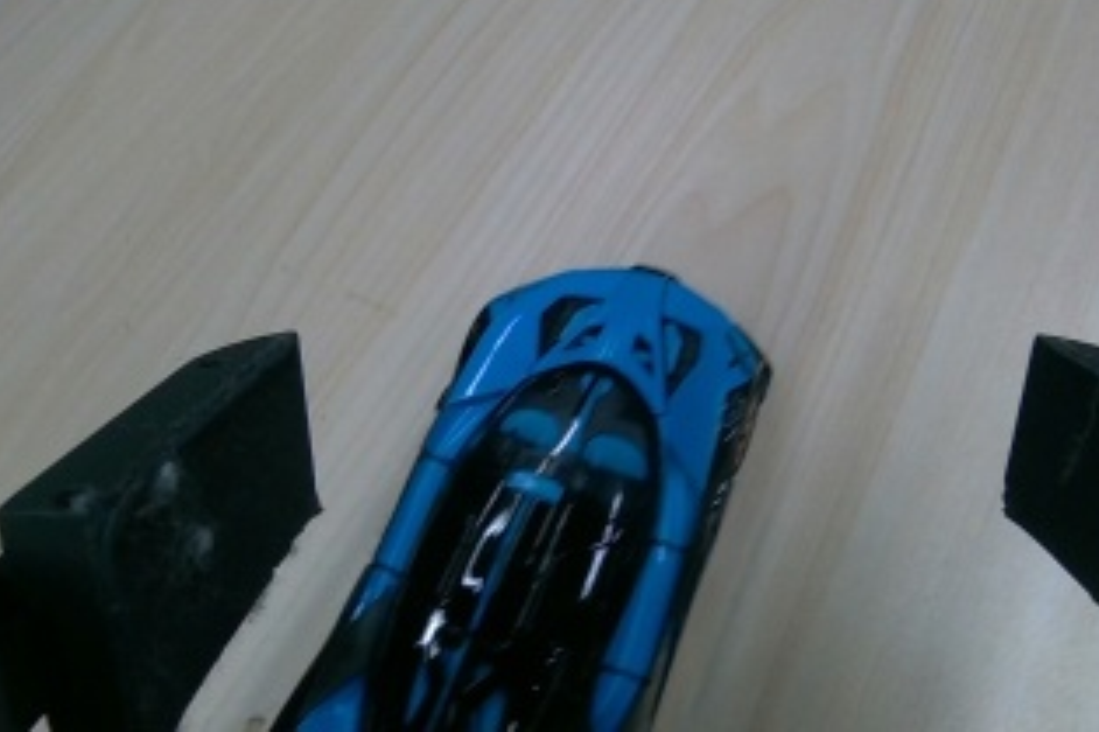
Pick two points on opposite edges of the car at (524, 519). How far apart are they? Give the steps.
Physical size ≈ 6.3 cm
Edge pixels: (413, 466), (691, 599)
Size in pixels = √((691 - 413)² + (599 - 466)²) = 308 px
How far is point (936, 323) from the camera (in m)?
0.184
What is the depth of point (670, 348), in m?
0.164
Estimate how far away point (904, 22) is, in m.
0.228
